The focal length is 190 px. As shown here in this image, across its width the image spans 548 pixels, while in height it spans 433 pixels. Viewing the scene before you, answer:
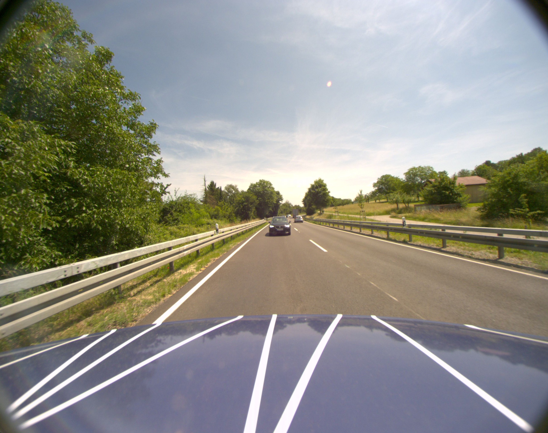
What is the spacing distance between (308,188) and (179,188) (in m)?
37.0

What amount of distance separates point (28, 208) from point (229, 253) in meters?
6.18

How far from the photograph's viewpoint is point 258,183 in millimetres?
67552

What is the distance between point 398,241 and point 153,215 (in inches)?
552

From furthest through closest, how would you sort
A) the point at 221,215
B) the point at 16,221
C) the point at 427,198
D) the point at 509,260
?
1. the point at 221,215
2. the point at 427,198
3. the point at 509,260
4. the point at 16,221

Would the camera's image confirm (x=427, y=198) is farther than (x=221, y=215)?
No

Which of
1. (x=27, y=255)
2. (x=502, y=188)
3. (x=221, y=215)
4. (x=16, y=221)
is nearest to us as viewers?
(x=16, y=221)

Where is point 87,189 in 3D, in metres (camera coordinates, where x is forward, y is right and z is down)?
(7.03, -6.86, -1.07)

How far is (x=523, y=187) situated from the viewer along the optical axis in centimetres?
1699

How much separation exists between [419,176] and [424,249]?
72.3 meters

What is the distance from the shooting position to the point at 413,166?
222ft

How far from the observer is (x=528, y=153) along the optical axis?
73841 millimetres

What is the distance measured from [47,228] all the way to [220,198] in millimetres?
76580

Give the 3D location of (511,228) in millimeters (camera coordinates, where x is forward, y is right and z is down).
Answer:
(15531, 19058, 802)

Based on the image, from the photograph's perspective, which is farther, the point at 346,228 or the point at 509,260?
the point at 346,228

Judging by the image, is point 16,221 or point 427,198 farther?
point 427,198

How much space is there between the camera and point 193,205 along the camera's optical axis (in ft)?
93.6

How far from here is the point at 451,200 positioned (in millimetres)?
25847

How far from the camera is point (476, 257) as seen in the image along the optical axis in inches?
277

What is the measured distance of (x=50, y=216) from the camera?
689 cm

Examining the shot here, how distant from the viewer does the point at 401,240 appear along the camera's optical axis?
11672mm

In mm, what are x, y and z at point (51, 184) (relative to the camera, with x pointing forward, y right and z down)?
(7516, -8726, -1317)

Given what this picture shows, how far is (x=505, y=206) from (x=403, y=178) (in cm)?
6046
